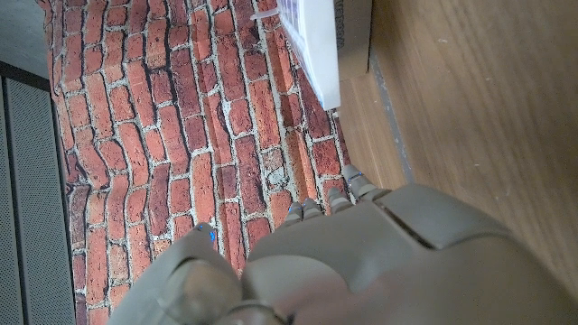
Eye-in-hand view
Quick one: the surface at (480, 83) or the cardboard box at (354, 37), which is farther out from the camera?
cardboard box at (354, 37)
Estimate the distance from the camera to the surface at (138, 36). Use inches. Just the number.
24.5
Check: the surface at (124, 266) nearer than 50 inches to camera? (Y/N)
Y
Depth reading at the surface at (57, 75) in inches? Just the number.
24.9
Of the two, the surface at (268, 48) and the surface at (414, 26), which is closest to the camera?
surface at (414, 26)
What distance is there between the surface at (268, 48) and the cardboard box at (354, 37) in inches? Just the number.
15.6
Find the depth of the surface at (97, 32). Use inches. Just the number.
25.1
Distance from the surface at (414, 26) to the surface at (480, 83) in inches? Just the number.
2.9
